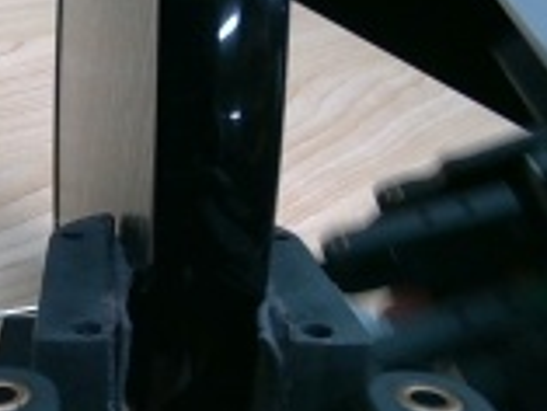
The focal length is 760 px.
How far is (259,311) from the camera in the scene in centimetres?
8.1

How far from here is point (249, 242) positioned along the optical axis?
78 mm

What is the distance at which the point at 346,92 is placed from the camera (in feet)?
1.648

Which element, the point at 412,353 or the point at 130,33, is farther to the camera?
the point at 412,353

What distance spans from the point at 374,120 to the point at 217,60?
412 mm

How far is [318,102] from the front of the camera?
1.551 ft

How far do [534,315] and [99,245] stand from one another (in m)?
0.108

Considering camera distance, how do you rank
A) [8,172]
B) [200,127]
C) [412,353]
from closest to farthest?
[200,127], [412,353], [8,172]

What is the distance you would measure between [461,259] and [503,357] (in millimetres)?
42

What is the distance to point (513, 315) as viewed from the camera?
0.569 ft

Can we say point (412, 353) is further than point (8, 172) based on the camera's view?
No

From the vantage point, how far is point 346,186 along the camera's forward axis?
39.8 cm

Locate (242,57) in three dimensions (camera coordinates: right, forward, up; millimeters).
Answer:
(-3, 74, 14)

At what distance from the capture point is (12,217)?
0.276 m

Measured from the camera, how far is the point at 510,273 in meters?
0.204

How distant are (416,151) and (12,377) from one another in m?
0.409

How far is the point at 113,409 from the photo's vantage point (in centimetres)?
7.4

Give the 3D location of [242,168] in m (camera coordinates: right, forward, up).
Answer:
(-0.003, 0.076, 0.004)

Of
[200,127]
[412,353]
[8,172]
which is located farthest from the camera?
[8,172]

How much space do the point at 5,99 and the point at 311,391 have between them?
0.997 ft

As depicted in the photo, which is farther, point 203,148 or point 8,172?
point 8,172

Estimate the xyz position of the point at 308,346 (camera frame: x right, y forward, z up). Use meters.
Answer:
(0.003, 0.076, -0.014)

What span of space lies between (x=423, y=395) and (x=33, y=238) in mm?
220
